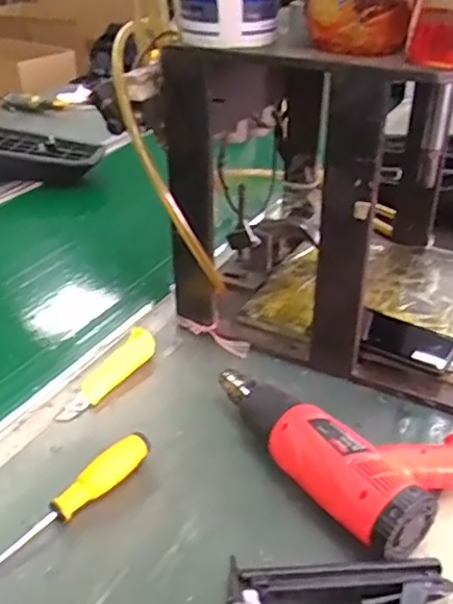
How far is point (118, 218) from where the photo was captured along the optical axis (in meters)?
1.455

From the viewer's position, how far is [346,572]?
1.753 feet

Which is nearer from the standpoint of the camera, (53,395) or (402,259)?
(53,395)

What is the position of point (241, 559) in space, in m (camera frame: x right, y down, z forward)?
(0.013, 0.233, 0.580)

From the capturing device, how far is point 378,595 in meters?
0.524

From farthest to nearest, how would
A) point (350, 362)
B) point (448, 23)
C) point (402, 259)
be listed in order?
point (402, 259) → point (350, 362) → point (448, 23)

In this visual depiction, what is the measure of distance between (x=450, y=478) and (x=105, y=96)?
562mm

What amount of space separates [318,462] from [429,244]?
0.575 m

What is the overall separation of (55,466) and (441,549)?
0.394m

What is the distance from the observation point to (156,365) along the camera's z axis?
33.19 inches

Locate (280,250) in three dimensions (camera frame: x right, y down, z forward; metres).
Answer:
(0.089, -0.084, 1.046)

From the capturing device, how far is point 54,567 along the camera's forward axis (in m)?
0.578

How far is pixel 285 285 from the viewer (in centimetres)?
93.2

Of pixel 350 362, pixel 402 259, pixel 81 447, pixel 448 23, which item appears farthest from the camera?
pixel 402 259

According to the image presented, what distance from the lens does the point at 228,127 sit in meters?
0.964

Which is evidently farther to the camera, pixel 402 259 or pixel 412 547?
pixel 402 259

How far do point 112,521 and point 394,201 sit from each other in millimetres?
730

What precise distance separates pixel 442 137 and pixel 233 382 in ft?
1.265

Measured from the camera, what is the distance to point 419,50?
593 millimetres

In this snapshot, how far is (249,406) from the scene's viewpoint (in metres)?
0.698

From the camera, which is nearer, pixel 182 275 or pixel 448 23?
pixel 448 23

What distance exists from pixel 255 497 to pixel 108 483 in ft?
0.486

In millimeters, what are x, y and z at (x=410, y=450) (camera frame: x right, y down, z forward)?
(182, 147, 633)
